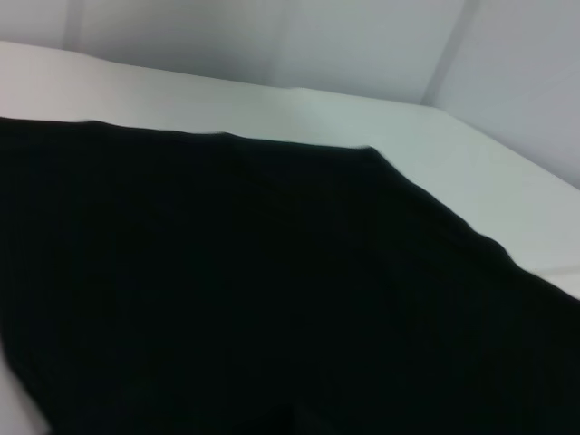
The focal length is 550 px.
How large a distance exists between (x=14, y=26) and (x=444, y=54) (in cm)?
80.6

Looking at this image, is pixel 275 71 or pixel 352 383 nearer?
pixel 352 383

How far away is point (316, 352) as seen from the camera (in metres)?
0.375

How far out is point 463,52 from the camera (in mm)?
1120

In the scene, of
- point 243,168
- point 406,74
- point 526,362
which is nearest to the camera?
point 526,362

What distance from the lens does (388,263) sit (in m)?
0.513

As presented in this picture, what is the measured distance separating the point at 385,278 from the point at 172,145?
27.6cm

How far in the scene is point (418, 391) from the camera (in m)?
0.372

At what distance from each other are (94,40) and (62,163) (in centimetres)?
40.3

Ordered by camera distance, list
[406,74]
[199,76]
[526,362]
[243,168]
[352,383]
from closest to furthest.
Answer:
[352,383]
[526,362]
[243,168]
[199,76]
[406,74]

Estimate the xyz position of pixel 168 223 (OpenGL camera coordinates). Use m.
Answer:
(-0.097, -0.002, -0.461)

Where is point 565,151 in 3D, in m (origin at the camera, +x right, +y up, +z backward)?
(0.496, 0.121, -0.983)

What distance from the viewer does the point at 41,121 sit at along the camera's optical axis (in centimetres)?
56.5

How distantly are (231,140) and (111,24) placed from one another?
322 mm

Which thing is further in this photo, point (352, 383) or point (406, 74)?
point (406, 74)

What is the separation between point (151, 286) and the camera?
0.384 m

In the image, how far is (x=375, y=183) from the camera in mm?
680

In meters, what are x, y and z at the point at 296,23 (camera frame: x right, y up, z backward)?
(0.022, 0.346, -0.972)

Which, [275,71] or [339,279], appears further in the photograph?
[275,71]

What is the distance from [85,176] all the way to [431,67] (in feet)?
2.888

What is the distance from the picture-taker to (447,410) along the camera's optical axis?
0.364 metres

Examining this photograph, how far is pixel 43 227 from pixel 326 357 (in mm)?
226

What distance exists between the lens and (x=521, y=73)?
40.75 inches
